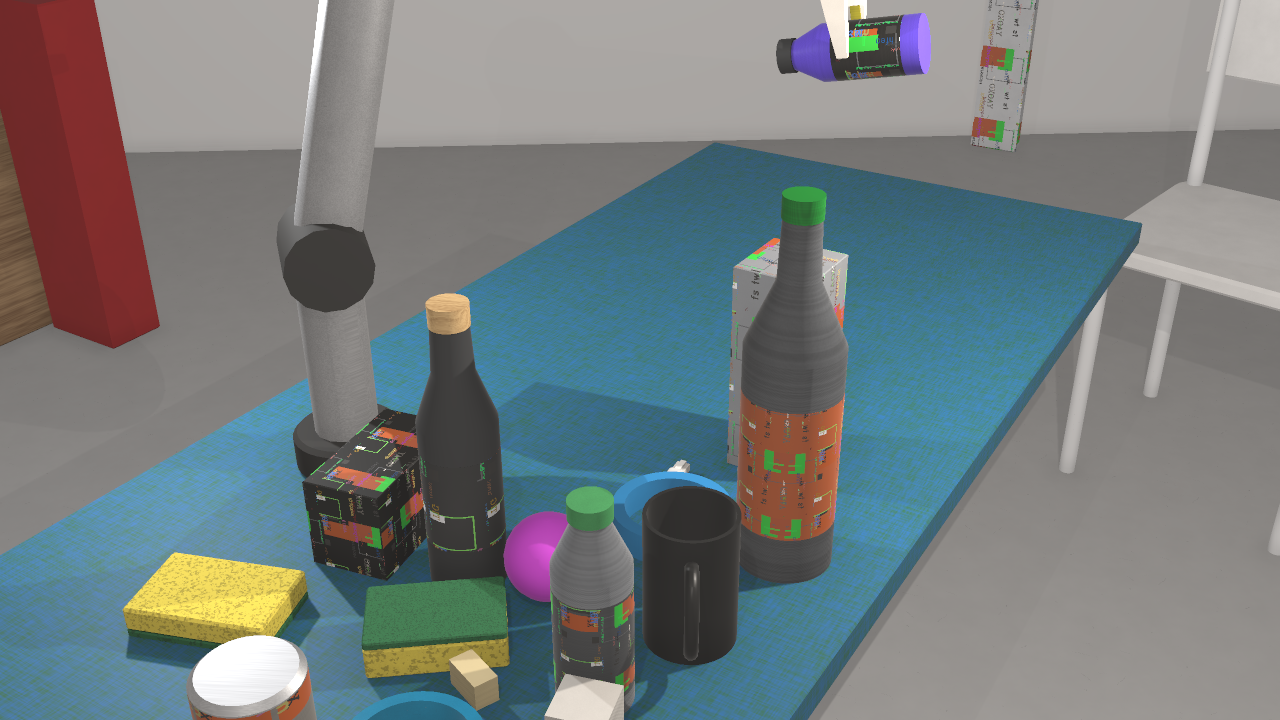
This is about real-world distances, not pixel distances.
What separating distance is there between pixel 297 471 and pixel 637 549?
0.323m

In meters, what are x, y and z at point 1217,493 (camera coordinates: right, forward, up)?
(1.050, 2.341, -0.243)

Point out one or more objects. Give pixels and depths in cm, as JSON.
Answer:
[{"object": "block", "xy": [474, 679], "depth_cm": 86.1}, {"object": "box", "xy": [369, 499], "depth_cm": 95.4}]

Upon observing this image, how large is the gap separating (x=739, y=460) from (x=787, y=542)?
71 mm

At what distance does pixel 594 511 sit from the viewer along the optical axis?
0.791 metres

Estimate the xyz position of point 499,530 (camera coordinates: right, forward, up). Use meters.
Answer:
(-0.105, 0.963, -0.127)

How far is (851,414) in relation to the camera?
120.5 centimetres

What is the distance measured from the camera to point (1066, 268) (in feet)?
4.908

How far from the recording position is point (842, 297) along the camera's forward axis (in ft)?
3.532

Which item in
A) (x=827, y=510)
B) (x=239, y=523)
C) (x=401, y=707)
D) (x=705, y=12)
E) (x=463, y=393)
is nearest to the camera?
(x=401, y=707)

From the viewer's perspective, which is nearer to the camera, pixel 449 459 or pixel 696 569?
pixel 696 569

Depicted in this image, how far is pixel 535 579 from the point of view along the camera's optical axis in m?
0.929

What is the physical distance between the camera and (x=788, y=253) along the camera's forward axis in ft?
2.896

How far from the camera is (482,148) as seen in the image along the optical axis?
404.9cm

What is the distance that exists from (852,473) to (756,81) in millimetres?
3067

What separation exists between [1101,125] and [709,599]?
145.20 inches

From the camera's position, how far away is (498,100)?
4009mm
